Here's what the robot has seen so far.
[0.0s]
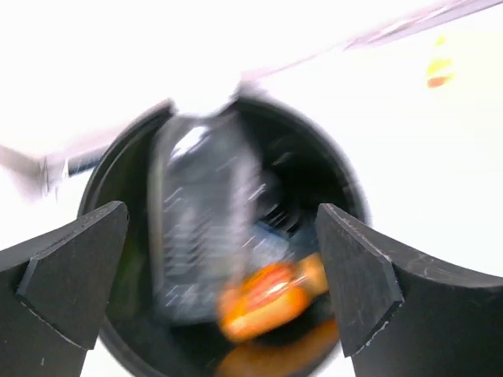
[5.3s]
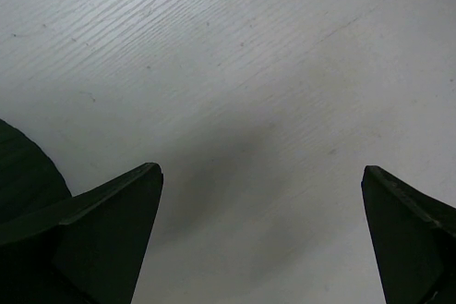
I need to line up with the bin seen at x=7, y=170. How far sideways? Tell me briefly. About 15.3 cm to the left.
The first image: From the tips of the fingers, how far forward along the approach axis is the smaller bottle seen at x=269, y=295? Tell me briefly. 4.3 cm.
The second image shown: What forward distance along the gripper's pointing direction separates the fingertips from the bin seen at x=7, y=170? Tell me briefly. The bin seen at x=7, y=170 is 3.5 cm ahead.
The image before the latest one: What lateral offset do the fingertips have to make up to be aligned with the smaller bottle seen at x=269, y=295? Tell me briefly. It's 4.4 cm to the right.
